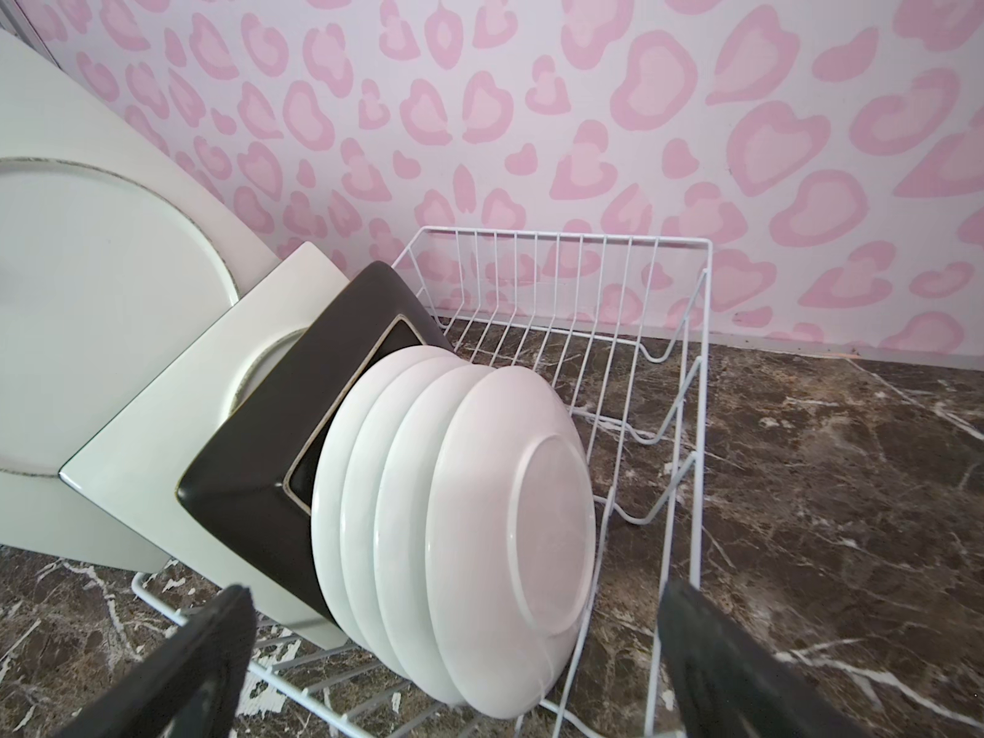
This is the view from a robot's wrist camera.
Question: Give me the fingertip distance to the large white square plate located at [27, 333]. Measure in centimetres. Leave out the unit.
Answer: 25.9

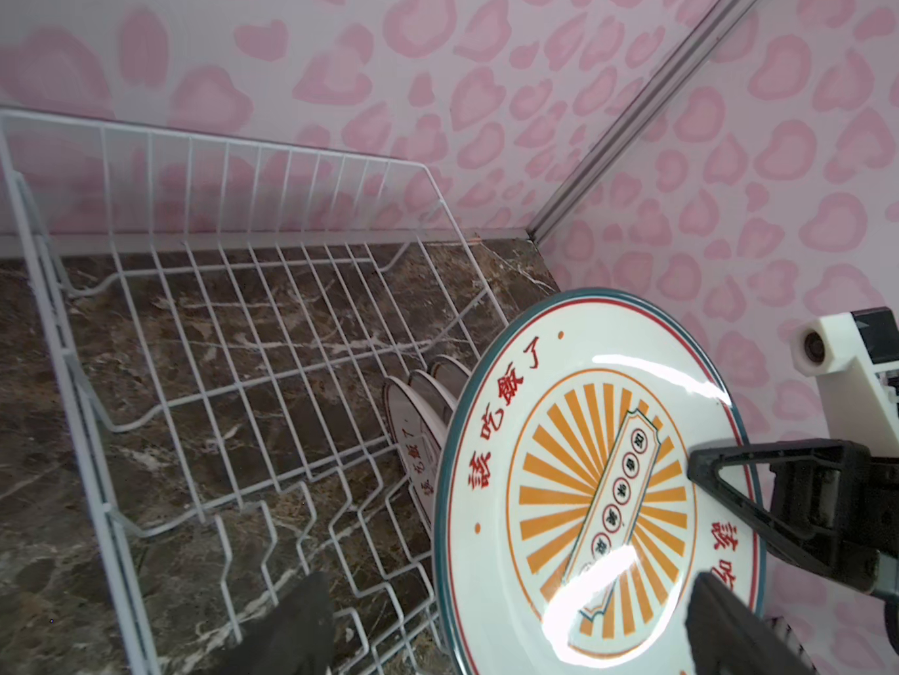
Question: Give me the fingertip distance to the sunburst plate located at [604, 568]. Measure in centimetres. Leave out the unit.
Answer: 13.3

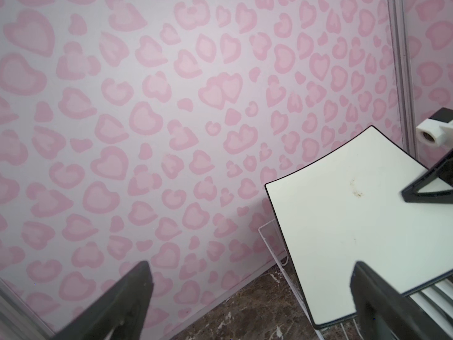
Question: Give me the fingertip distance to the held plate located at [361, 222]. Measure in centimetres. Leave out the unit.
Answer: 23.7

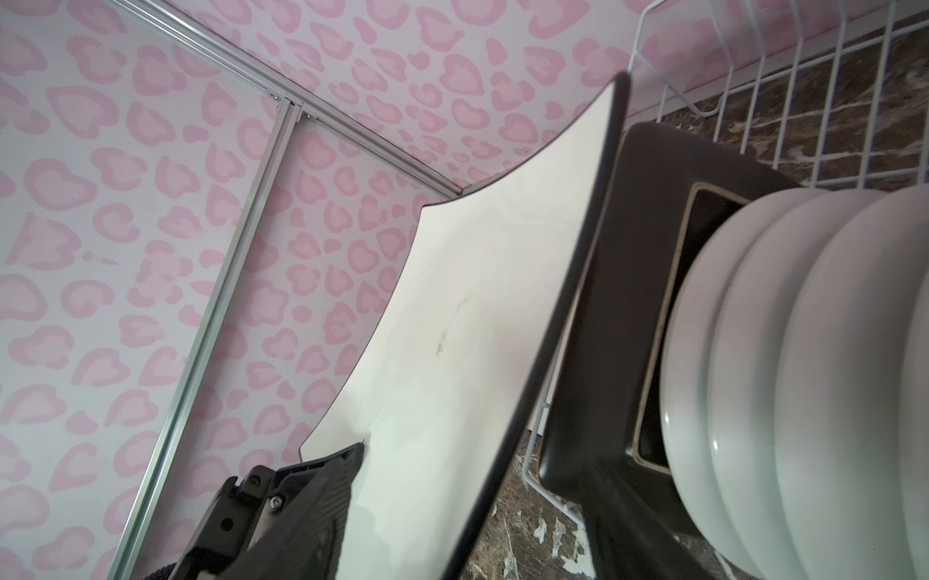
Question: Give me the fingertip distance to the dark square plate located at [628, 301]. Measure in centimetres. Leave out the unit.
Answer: 12.0

